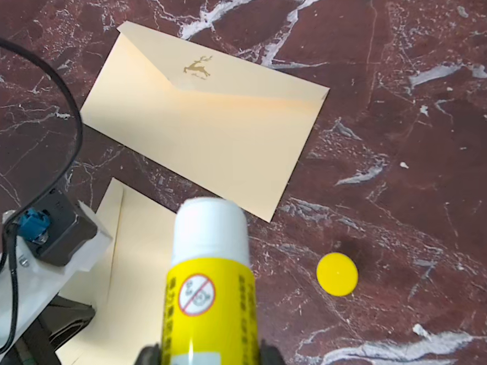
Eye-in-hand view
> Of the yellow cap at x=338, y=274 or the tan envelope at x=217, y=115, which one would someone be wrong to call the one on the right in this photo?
The tan envelope
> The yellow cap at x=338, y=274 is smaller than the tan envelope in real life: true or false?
True
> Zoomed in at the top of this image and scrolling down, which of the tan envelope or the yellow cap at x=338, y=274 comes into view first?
The tan envelope
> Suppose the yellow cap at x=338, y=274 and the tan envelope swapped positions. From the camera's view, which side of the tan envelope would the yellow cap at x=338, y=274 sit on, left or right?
Left
